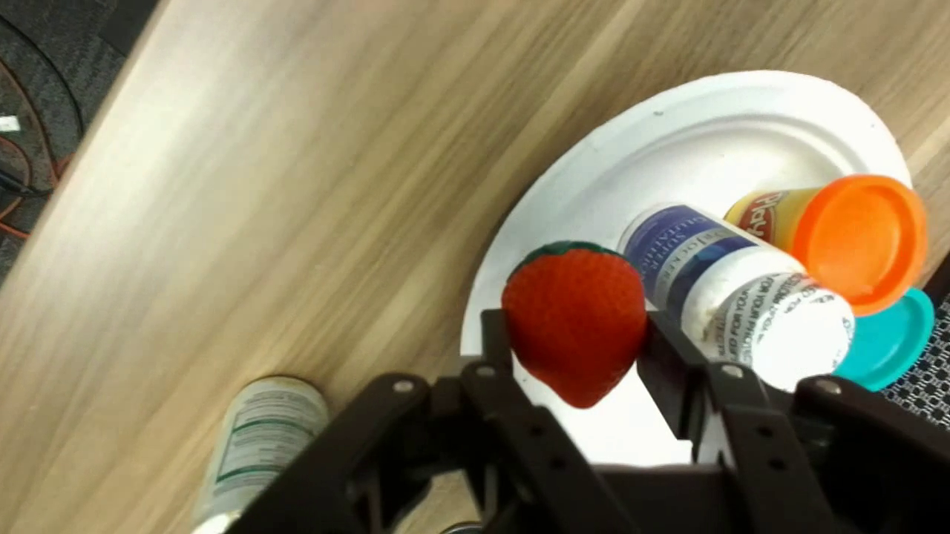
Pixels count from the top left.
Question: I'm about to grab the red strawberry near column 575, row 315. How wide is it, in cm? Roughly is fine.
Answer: 4 cm

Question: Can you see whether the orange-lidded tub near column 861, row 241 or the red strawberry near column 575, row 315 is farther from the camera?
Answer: the orange-lidded tub

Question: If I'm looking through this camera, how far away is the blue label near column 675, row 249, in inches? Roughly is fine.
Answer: 8 in

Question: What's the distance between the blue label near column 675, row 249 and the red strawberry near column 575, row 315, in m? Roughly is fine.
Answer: 0.07 m

